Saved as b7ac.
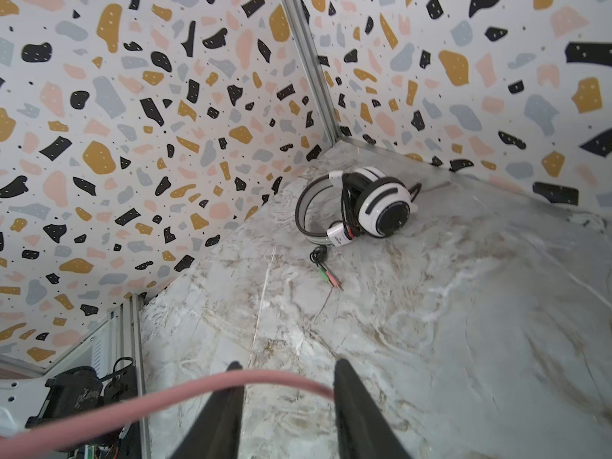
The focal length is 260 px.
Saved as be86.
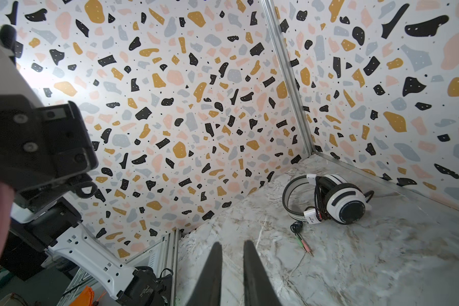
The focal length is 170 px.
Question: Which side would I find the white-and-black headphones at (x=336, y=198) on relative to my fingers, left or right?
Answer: Right.

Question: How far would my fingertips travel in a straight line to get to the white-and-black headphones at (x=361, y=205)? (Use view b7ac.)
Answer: About 0.383 m.

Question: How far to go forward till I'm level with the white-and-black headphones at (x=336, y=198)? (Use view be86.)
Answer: About 0.277 m.

